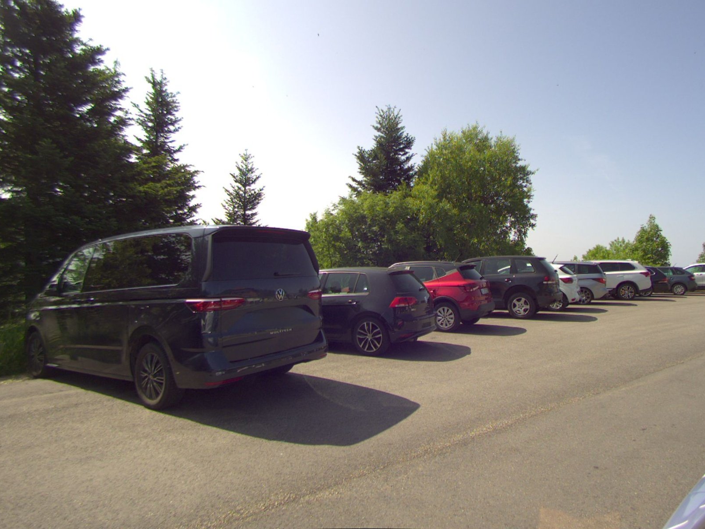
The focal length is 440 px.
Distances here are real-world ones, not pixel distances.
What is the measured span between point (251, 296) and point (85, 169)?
338 inches

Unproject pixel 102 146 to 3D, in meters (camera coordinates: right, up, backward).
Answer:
(-6.02, 2.73, -10.70)

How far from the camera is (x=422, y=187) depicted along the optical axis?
19488 millimetres

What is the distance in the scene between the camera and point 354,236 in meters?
18.7

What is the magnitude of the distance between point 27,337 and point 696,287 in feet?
86.3

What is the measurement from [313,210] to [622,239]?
2435 centimetres

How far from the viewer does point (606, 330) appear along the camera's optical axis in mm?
9356

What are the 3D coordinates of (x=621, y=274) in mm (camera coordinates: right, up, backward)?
(11249, -411, -17926)

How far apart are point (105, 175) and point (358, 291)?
8.34m

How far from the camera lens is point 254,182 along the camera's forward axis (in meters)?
21.9

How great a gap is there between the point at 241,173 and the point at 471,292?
1506 centimetres

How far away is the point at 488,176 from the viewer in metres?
22.1

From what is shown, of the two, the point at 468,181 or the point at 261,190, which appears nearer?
the point at 261,190

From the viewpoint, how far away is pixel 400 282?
7.26 m

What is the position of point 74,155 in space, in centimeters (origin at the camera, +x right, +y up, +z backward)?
(-616, 233, -988)

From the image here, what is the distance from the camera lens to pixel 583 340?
8240mm

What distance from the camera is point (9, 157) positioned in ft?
31.0

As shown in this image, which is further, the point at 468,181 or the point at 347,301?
the point at 468,181

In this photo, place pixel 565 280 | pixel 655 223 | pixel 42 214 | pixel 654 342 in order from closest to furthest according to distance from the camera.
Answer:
pixel 654 342, pixel 42 214, pixel 565 280, pixel 655 223

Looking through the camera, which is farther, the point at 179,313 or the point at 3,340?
the point at 3,340

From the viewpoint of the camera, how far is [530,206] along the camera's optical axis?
21.9 meters

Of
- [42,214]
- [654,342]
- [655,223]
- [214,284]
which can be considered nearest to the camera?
[214,284]

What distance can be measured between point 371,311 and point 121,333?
358 centimetres
